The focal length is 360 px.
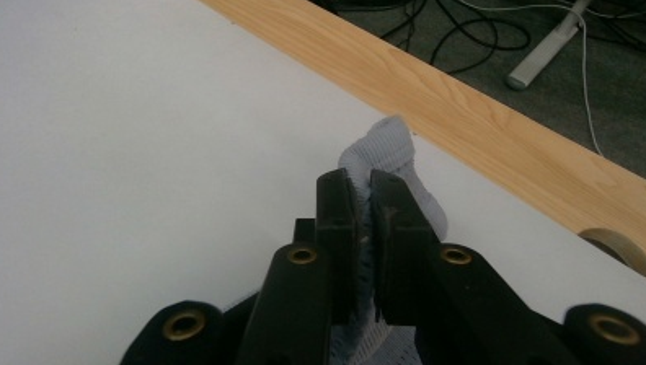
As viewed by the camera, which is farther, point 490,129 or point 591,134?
point 591,134

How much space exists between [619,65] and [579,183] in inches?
56.69

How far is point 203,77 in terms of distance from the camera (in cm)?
28.9

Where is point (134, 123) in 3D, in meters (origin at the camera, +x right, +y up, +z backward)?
(-0.139, 0.044, -0.261)

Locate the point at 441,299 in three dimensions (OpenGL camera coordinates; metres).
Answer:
(0.021, -0.021, -0.063)

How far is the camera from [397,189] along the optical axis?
9.5 cm

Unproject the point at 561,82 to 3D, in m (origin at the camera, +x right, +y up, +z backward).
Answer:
(0.848, 0.356, -1.250)

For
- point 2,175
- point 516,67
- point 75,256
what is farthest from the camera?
point 516,67

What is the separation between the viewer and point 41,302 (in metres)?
0.19

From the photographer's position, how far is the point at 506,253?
0.22 meters

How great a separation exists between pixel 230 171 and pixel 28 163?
0.451 feet

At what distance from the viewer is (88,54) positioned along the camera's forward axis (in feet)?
0.98

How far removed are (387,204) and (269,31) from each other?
31.4cm

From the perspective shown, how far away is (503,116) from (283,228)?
21.5cm

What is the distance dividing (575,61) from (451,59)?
46.9cm

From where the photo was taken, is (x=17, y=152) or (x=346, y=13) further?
(x=346, y=13)

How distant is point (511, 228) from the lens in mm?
225

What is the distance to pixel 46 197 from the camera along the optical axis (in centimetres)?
22.6

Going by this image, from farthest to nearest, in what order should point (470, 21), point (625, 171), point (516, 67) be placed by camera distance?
point (470, 21), point (516, 67), point (625, 171)

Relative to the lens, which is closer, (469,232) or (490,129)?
(469,232)

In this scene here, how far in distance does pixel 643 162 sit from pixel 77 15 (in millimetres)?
1413

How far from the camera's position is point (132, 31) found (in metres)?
0.32

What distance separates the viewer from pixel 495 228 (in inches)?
8.87
